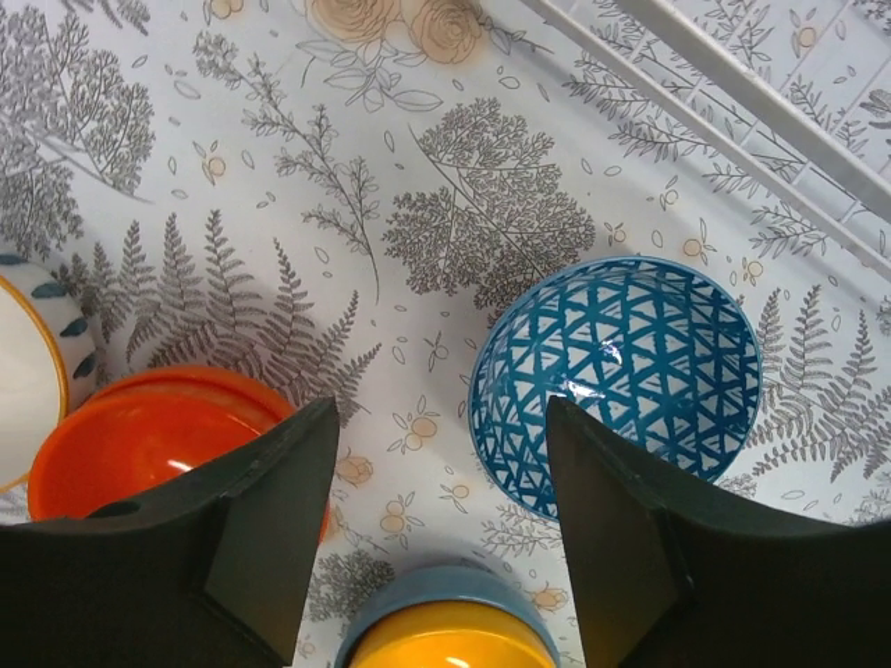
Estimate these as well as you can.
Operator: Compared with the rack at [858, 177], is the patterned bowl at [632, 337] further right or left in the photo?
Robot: left
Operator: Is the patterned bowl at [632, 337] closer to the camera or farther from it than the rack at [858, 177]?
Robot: farther
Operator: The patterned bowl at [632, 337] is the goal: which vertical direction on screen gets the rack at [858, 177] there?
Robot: down
